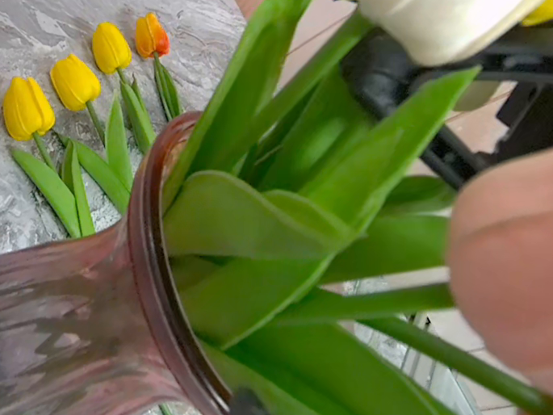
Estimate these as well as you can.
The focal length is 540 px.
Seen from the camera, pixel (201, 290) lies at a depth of 0.142 m.
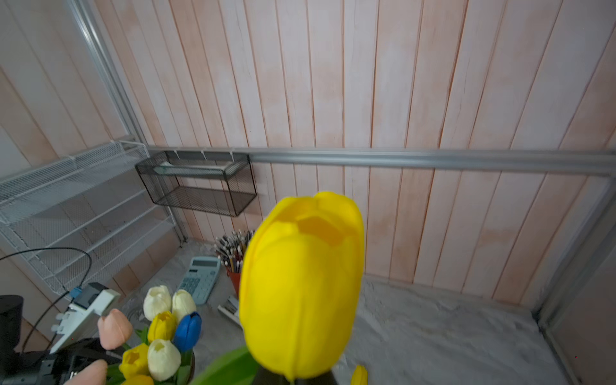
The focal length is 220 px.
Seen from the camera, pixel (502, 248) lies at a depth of 0.496 m.
